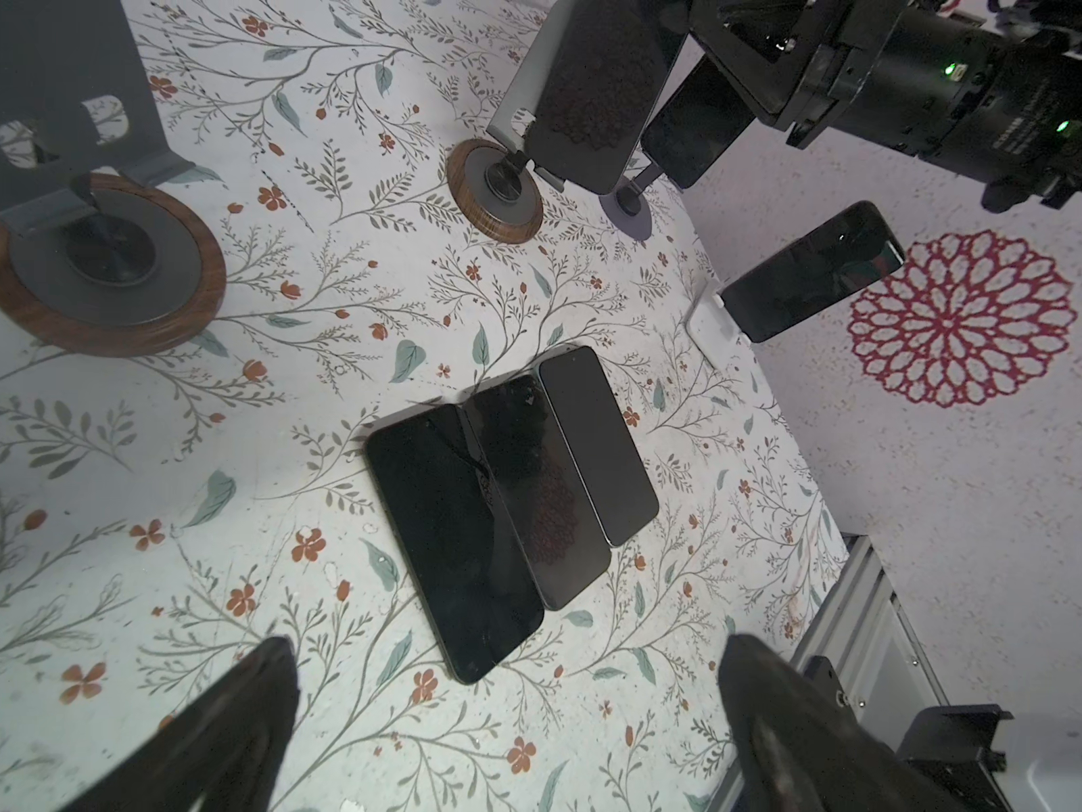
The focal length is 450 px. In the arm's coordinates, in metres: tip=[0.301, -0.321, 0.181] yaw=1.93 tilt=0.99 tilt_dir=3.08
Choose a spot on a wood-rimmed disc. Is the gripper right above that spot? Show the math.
Wood-rimmed disc: at (136, 340)
Where the gripper would land: (329, 632)
Error right in the image ≈ -0.110 m
Error up in the image ≈ 0.123 m
Image right, in the arm's axes = (cos(yaw), sin(yaw)) = (cos(1.93), sin(1.93)) = (-0.352, 0.936)
Image up, in the arm's axes = (-sin(yaw), cos(yaw)) = (-0.936, -0.352)
Move = error right × image right + error up × image up = -0.110 × (-0.352, 0.936) + 0.123 × (-0.936, -0.352) = (-0.076, -0.146) m
Target = tip + move = (0.301, -0.321) + (-0.076, -0.146) = (0.225, -0.467) m
Distance to move = √((-0.076)² + (-0.146)²) = 0.165 m
Lined up (within 0.02 m)? 0.165 ≥ 0.02, so no
